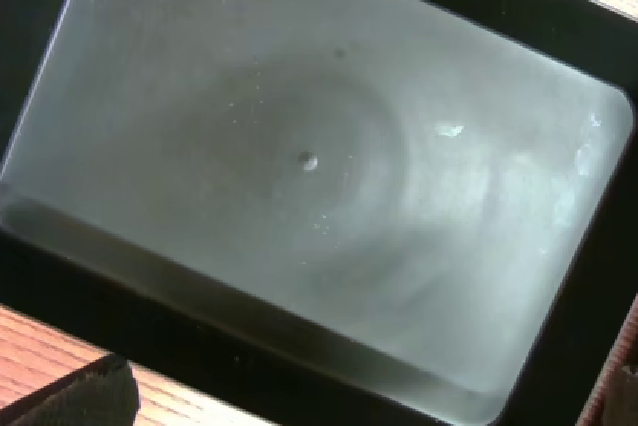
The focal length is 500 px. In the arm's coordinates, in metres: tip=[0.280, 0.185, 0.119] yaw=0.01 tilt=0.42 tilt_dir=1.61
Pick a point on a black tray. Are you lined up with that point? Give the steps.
Black tray: pixel (167, 333)
Where the gripper would land: (373, 271)
Gap right in the image ≈ -0.087 m
Gap up in the image ≈ -0.025 m
Image right, in the arm's axes = (cos(yaw), sin(yaw)) = (cos(0.01), sin(0.01)) = (1.000, 0.010)
Image up, in the arm's axes = (-sin(yaw), cos(yaw)) = (-0.010, 1.000)
Move = gap right × image right + gap up × image up = -0.087 × (1.000, 0.010) + (-0.025) × (-0.010, 1.000) = (-0.087, -0.026) m
Goal = tip + move = (0.280, 0.185) + (-0.087, -0.026) = (0.193, 0.159) m
Length of the move = √((-0.087)² + (-0.026)²) = 0.091 m
Lined up (within 0.02 m)? 0.091 ≥ 0.02, so no
